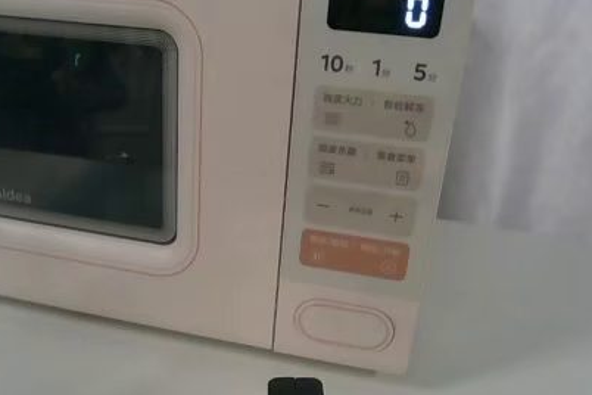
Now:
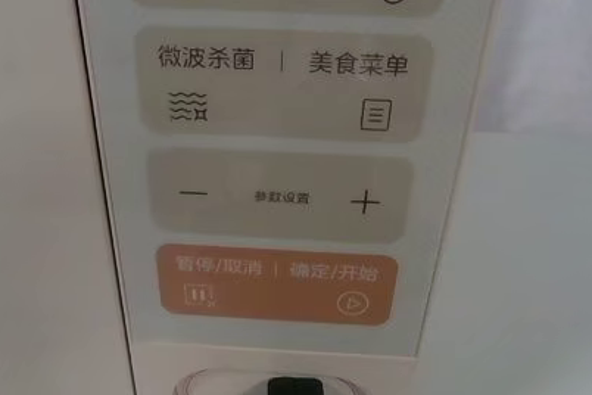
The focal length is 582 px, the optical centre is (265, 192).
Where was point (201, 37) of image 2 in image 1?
[336, 142]
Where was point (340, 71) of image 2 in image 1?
[388, 159]
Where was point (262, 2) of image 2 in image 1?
[361, 131]
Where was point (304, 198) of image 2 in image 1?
[370, 212]
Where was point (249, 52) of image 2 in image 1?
[354, 149]
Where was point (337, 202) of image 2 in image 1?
[384, 216]
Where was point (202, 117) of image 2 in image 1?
[332, 173]
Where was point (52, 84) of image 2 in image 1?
[274, 154]
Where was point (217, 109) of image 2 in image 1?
[338, 170]
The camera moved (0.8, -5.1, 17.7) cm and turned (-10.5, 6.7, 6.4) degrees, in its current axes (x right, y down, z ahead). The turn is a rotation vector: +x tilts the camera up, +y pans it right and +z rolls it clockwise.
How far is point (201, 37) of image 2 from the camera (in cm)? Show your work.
Match in image 1: (336, 142)
Lens distortion: small
Without the rotation = (336, 142) rotated by (10.5, -6.7, -6.4) degrees = (257, 28)
Disparity in x = 257 - 201 = 56 px
Pixels from centre = 257 - 265 = -8 px
Depth = (focal length * move right - pixels from centre * move ahead) / disparity = (582 * 0.8 - (-8) * 17.7) / 56 = (465.6 - (-141.6)) / 56 = 607.2 / 56 = 10.8 cm
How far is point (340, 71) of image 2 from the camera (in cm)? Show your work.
Match in image 1: (388, 159)
Lens distortion: small
Without the rotation = (388, 159) rotated by (10.5, -6.7, -6.4) degrees = (310, 41)
Disparity in x = 310 - 340 = -30 px
Pixels from centre = 310 - 265 = 45 px
Depth = (focal length * move right - pixels from centre * move ahead) / disparity = (582 * 0.8 - 45 * 17.7) / (-30) = (465.6 - 796.5) / (-30) = -330.9 / (-30) = 11.0 cm
